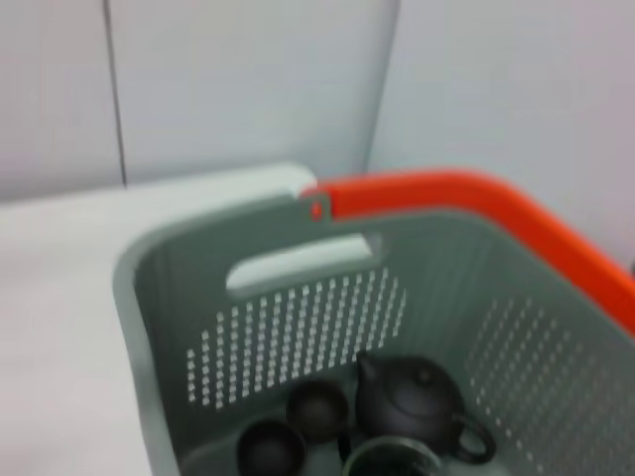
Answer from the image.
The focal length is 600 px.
Distance, point <171, 72> to point <208, 258> (centimetres)?
Close to 34.3 centimeters.
Distance, point <323, 375> to point <576, 215> (centimetres)?
Close to 25.9 centimeters.
Distance, point <149, 315> to point <92, 355> (centimetres)?
Close to 17.5 centimeters.
What's the distance to point <92, 355> from the camera position (centimetres)?
Around 46.4 centimeters.
Do you think point <149, 315> or point <171, 72> is closer to the camera?
The nearer one is point <149, 315>.
does point <520, 312> sit closer to the lens than point <576, 215> does
Answer yes or no.
Yes
